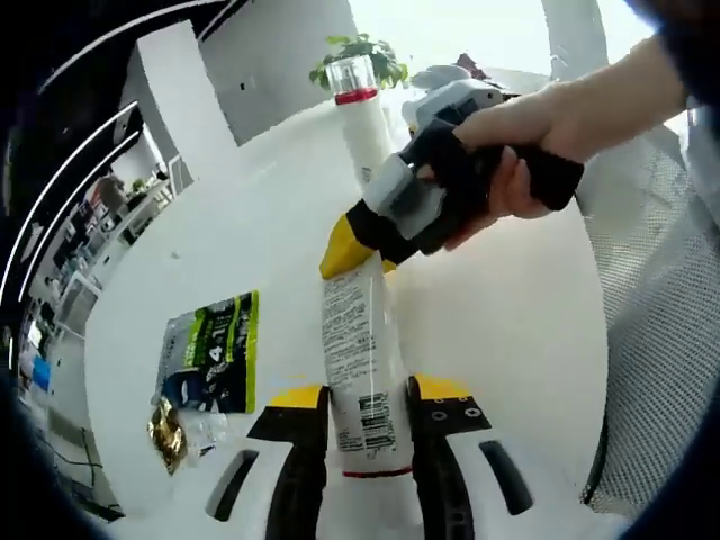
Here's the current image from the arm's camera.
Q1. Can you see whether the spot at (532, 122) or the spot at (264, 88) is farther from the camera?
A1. spot at (264, 88)

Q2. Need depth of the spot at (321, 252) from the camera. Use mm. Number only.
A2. 237

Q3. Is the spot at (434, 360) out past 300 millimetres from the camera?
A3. No.

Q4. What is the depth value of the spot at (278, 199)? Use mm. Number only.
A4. 348

